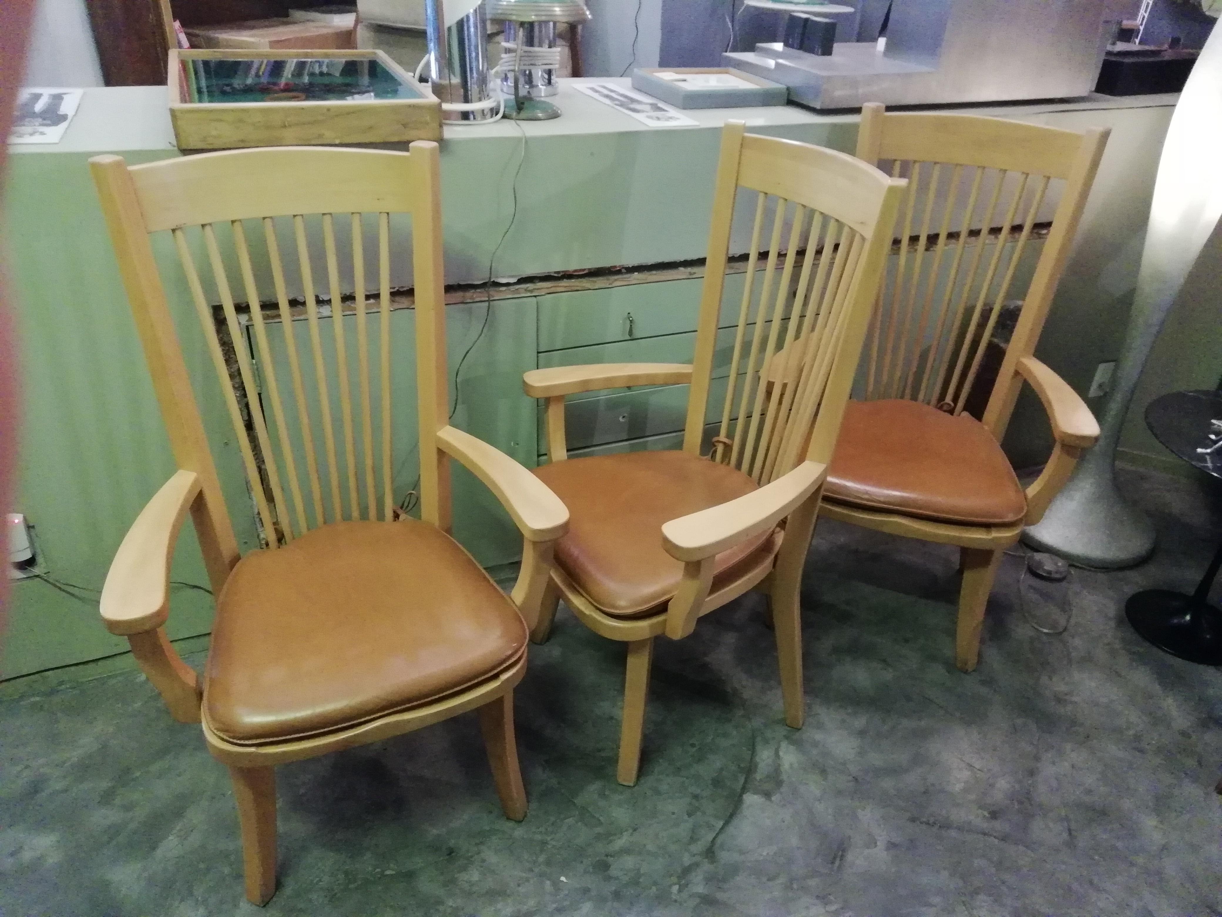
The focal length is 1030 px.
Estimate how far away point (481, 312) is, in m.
2.101
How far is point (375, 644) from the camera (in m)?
1.622
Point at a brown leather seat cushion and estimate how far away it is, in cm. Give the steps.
Pixel: (351, 630)
Endpoints: (207, 669), (500, 591)
Span in the image = sqrt((500 - 207)^2 + (669 - 591)^2) = 303 px
True span: about 48.7 cm
Distance = focal length * true span / span in the image = 1030 * 48.7 / 303 = 165.5 cm
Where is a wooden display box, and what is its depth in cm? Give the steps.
Pixel: (297, 100)
Endpoints: (170, 95), (439, 105)
Span in the image = sqrt((439 - 170)^2 + (105 - 95)^2) = 269 px
True span: about 48.2 cm
Distance = focal length * true span / span in the image = 1030 * 48.2 / 269 = 184.6 cm
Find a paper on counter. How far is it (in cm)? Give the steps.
Pixel: (636, 105)
Endpoints: (573, 83), (698, 126)
Span in the image = sqrt((698 - 573)^2 + (126 - 83)^2) = 132 px
True span: about 28.4 cm
Distance = focal length * true span / span in the image = 1030 * 28.4 / 132 = 221.6 cm
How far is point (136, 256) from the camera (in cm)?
156.4
